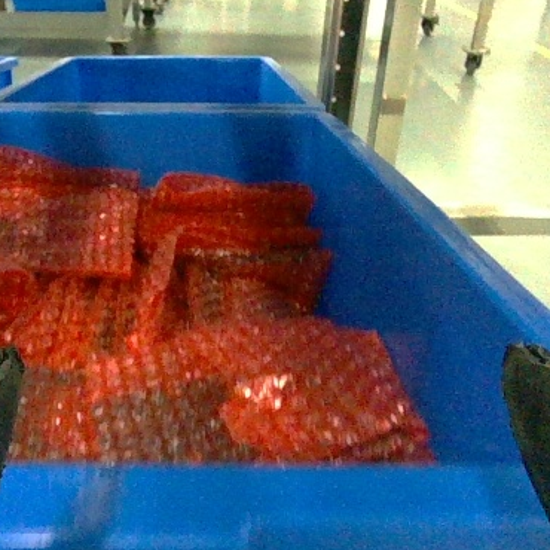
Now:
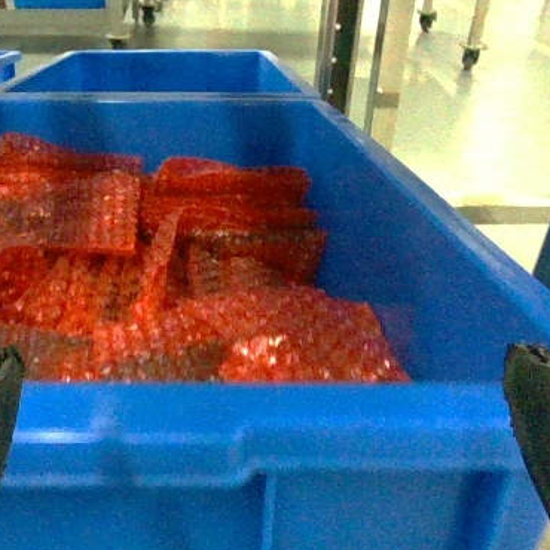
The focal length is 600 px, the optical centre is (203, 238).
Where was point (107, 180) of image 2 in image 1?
[104, 196]
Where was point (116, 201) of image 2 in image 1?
[113, 219]
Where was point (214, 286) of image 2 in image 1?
[215, 309]
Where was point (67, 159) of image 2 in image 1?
[62, 174]
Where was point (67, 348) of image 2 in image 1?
[58, 385]
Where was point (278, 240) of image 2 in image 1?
[282, 260]
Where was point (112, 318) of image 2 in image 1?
[106, 348]
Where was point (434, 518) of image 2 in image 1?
out of view
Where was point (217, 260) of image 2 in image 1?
[218, 282]
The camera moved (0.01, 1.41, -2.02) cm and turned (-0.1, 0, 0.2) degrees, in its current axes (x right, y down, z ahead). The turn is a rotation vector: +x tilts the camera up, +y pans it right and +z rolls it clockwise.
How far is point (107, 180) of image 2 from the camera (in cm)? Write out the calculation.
Match in image 1: (104, 196)
Lens distortion: small
Without the rotation = (104, 196) rotated by (0.1, 0, -0.2) degrees = (104, 195)
Disparity in y = 195 - 180 = 15 px
Pixels from centre = 195 - 238 = -43 px
Depth = (focal length · move down - pixels from centre · move ahead) / disparity = (600 · 1.41 - (-43) · (-2.02)) / 15 = (846 - 86.86) / 15 = 759.14 / 15 = 50.6 cm
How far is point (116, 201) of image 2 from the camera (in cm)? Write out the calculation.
Match in image 1: (113, 219)
Lens distortion: small
Without the rotation = (113, 219) rotated by (0.1, 0, -0.2) degrees = (113, 218)
Disparity in y = 218 - 201 = 17 px
Pixels from centre = 218 - 238 = -20 px
Depth = (focal length · move down - pixels from centre · move ahead) / disparity = (600 · 1.41 - (-20) · (-2.02)) / 17 = (846 - 40.4) / 17 = 805.6 / 17 = 47.4 cm
